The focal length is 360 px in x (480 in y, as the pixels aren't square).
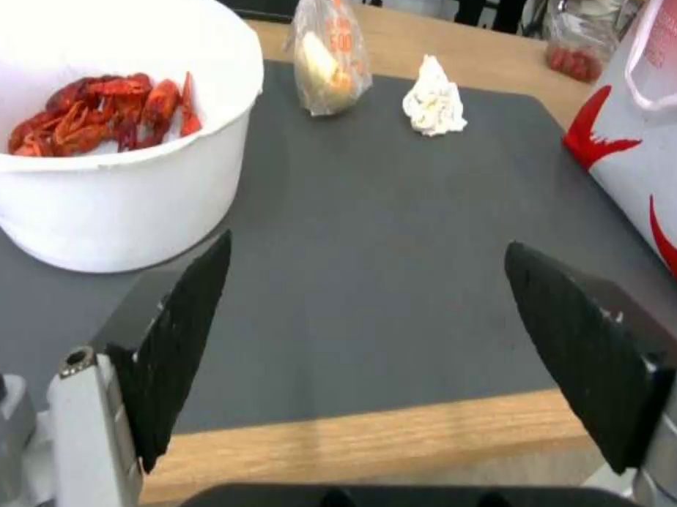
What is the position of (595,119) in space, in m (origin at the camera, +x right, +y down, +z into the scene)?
(0.335, -0.131, 0.458)

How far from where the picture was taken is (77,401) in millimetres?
67

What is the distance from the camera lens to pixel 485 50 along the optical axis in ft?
2.27

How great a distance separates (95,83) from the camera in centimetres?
32.1

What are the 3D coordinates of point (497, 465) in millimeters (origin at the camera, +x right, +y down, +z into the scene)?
(115, 115, 254)

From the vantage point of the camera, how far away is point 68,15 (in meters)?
0.32

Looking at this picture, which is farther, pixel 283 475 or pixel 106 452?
pixel 283 475

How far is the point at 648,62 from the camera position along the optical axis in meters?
0.37

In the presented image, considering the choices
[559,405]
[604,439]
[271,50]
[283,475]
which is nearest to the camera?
[604,439]

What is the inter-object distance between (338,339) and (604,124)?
16.26 inches

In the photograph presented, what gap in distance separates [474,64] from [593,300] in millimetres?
633

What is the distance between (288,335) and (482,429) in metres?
0.15

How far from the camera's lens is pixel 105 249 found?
23.5cm

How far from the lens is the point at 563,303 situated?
0.325 ft

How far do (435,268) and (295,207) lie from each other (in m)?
0.14

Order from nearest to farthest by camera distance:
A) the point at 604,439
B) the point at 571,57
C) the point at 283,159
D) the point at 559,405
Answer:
the point at 604,439 < the point at 559,405 < the point at 283,159 < the point at 571,57

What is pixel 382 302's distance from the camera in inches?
11.78

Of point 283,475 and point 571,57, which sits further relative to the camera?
point 571,57

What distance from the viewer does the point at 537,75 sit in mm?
665

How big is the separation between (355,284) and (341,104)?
7.69 inches

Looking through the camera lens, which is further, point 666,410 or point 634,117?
point 634,117

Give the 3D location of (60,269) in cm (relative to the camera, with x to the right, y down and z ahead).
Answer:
(-20.3, 0.9, 25.7)

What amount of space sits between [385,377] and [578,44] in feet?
2.34
